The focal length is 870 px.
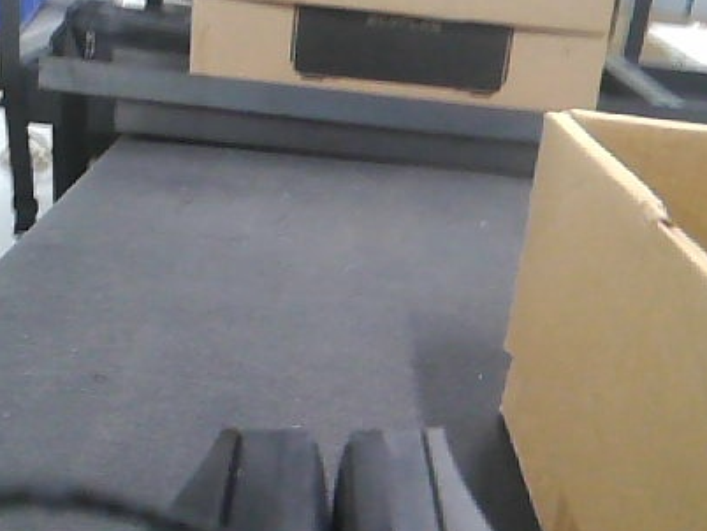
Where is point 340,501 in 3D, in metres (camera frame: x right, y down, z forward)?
(-0.001, 0.025, 0.092)

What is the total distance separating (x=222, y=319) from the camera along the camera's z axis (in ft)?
2.04

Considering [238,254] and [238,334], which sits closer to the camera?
[238,334]

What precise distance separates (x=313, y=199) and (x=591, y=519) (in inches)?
21.09

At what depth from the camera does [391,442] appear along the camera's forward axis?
9.9 centimetres

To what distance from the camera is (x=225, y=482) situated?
90 mm

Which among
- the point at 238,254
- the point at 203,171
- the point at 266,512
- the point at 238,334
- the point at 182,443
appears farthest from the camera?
the point at 203,171

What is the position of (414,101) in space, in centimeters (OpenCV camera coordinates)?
(6.7, -18.3, 96.7)

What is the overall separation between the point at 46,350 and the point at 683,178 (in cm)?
40.1

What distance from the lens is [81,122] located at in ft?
3.43

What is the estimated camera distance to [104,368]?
54.6cm

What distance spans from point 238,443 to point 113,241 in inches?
25.94

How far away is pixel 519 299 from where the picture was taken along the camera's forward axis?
516mm

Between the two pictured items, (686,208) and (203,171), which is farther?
(203,171)

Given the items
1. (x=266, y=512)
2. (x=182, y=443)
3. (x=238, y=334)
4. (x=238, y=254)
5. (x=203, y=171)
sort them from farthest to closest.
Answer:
(x=203, y=171), (x=238, y=254), (x=238, y=334), (x=182, y=443), (x=266, y=512)

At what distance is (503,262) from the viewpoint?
776 mm

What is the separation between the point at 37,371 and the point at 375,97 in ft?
1.79

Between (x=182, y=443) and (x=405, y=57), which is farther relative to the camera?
(x=405, y=57)

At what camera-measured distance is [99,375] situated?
0.54 meters

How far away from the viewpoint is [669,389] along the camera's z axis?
11.72 inches

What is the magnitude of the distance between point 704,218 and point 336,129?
535mm

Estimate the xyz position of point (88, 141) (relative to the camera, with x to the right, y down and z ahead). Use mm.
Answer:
(-329, -154, 1066)

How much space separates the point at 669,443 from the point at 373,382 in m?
0.29
